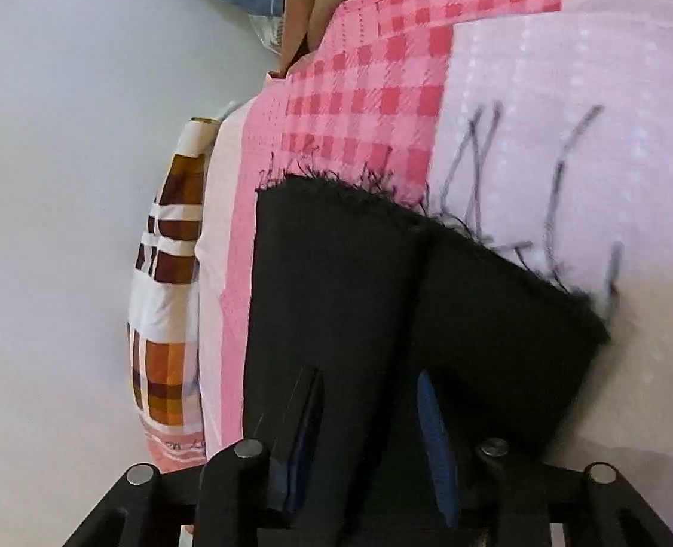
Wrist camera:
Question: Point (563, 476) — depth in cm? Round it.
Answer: Approximately 6 cm.

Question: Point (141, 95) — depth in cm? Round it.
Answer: Approximately 58 cm.

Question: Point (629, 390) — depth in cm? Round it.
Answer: Approximately 7 cm.

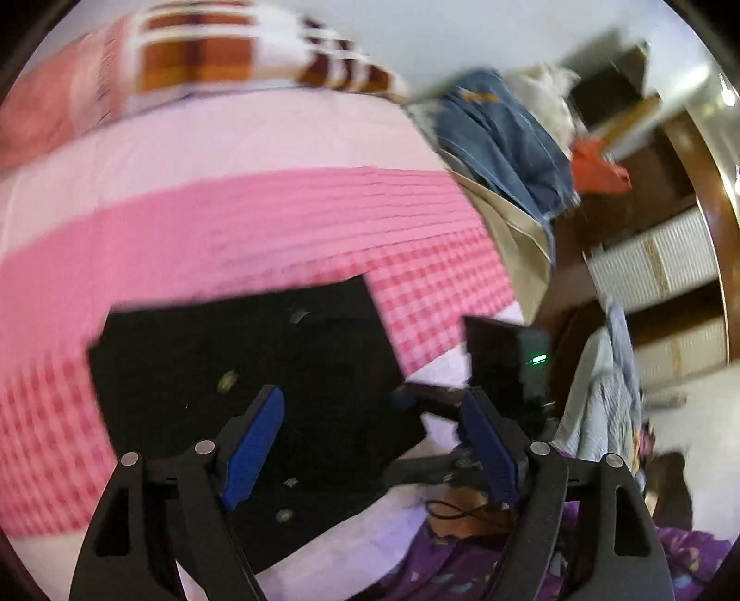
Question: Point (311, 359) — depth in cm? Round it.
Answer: Approximately 27 cm.

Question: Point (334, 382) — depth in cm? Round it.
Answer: Approximately 28 cm.

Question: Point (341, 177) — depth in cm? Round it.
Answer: Approximately 37 cm.

